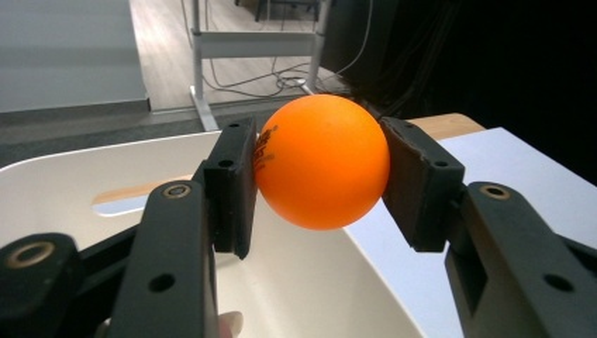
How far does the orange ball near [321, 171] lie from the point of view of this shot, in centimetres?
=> 9.2 centimetres
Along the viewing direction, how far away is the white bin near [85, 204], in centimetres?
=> 21.7 centimetres
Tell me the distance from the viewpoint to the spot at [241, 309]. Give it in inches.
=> 10.9 inches
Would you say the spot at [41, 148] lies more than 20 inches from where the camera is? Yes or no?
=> yes
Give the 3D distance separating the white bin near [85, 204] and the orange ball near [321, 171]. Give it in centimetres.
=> 20.5 centimetres
